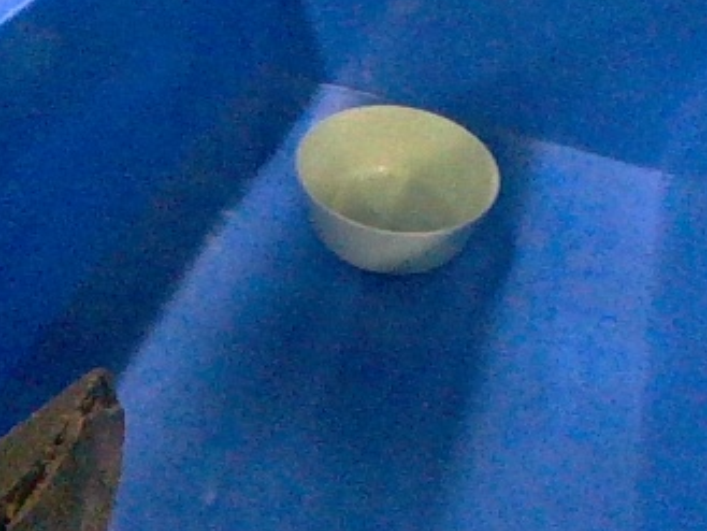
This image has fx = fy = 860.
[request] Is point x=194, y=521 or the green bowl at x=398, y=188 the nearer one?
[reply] point x=194, y=521
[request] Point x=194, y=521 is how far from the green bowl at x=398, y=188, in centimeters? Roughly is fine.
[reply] about 25 cm
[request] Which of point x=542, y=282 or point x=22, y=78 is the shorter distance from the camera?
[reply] point x=22, y=78
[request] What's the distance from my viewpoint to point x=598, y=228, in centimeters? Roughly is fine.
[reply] about 55 cm
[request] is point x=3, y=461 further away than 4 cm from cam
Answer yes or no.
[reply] yes
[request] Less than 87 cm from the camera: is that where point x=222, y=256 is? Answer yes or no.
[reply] yes
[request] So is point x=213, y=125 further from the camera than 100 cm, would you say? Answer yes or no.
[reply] no
